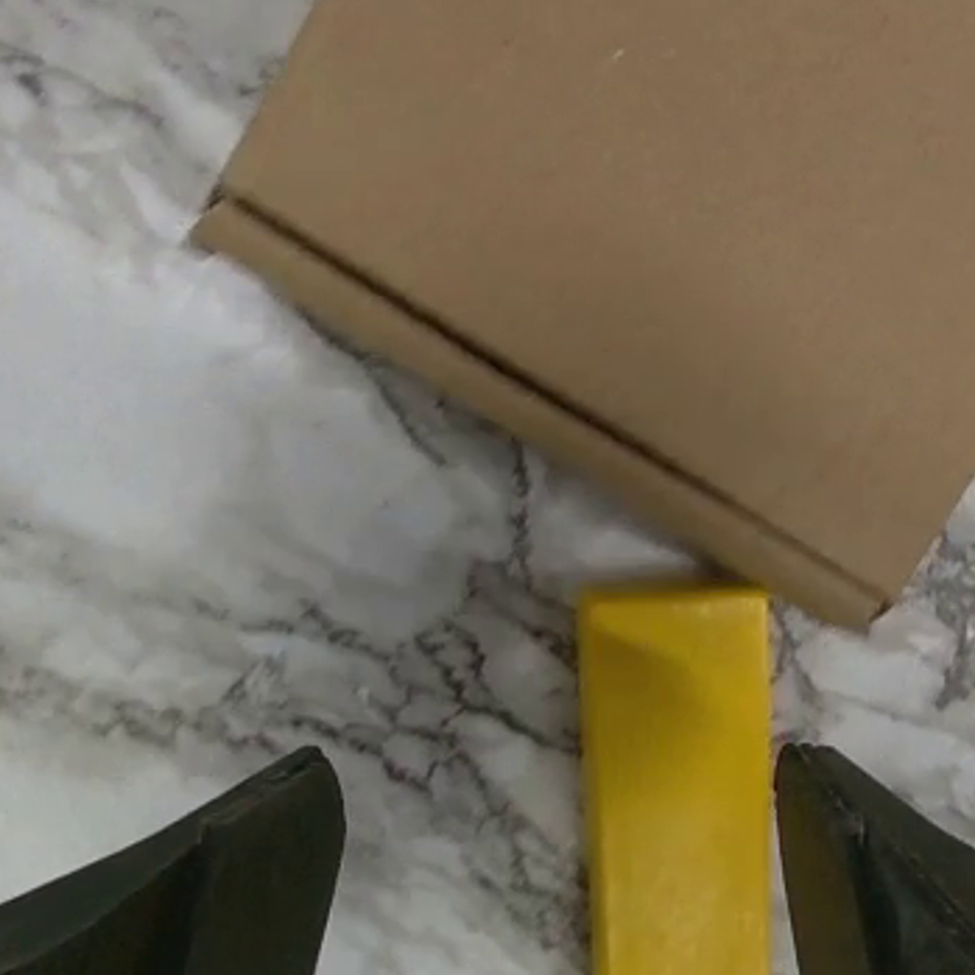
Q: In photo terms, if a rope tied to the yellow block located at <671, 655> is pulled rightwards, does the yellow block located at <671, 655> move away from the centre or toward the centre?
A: away from the centre
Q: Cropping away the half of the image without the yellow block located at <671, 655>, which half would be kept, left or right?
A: right
